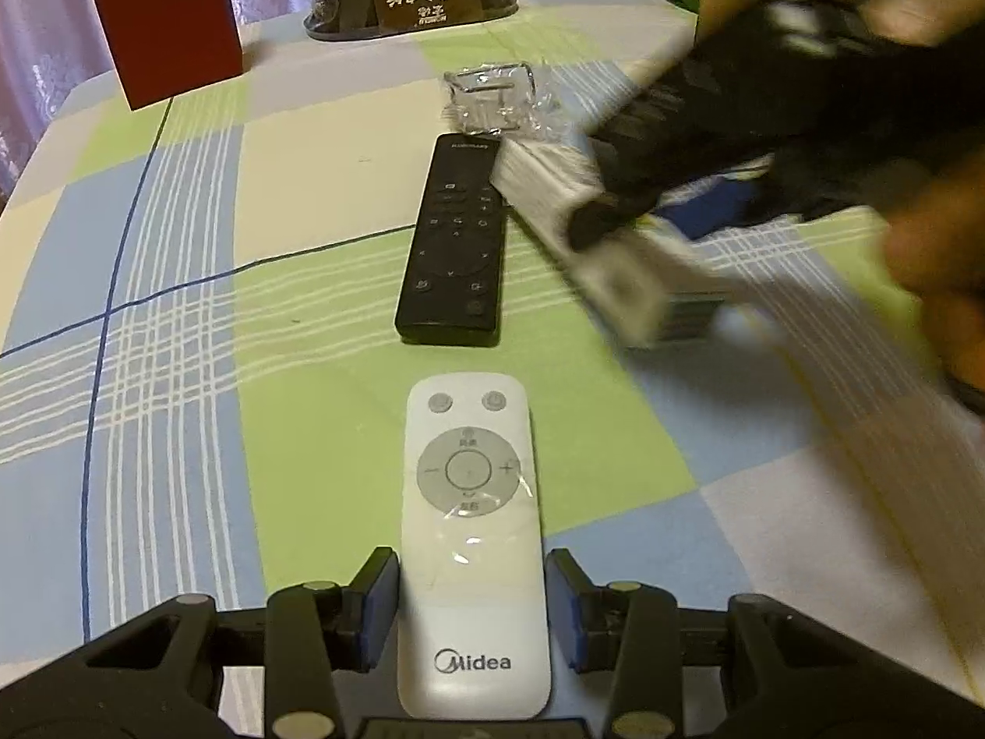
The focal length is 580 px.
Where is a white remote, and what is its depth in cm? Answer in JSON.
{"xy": [472, 620], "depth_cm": 14.3}
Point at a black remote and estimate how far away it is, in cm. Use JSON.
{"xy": [450, 289], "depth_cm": 22.8}
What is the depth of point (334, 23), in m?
0.422
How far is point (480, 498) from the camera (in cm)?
16.6
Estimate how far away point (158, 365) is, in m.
0.226
